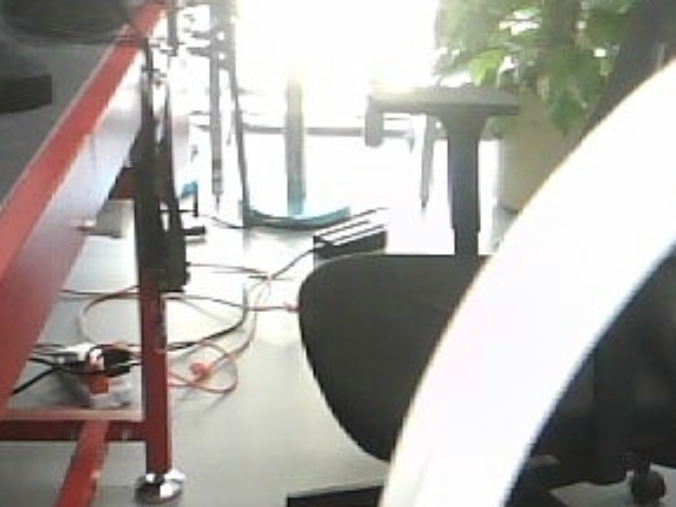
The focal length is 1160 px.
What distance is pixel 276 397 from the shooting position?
2.192m

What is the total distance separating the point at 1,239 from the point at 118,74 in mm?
522

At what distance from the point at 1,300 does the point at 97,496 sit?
3.536ft

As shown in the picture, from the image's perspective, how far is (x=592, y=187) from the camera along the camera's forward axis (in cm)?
8.6

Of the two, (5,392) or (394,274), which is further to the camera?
(394,274)

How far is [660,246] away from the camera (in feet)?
0.269

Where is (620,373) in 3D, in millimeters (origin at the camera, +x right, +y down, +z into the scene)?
(336, 143, 1364)

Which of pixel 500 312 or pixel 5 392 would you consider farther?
pixel 5 392

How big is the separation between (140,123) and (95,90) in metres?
0.222

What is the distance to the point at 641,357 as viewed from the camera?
149.6cm

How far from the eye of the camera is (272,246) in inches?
111.91

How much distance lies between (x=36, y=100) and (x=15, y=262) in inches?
15.04

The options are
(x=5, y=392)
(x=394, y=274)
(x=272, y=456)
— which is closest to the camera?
(x=5, y=392)

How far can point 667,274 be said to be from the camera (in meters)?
1.411

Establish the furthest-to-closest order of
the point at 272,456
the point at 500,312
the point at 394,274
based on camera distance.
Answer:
the point at 272,456, the point at 394,274, the point at 500,312

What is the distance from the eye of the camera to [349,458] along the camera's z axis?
6.574 feet

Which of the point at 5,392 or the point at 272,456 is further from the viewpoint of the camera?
the point at 272,456

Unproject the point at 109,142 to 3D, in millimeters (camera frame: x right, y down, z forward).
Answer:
(-262, -127, 1359)

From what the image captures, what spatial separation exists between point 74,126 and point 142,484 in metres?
0.832

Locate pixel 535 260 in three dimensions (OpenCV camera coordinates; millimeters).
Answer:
(15, 1, 86)

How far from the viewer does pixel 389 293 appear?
168.9 centimetres

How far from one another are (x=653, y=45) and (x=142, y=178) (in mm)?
742

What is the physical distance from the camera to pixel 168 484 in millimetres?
1896
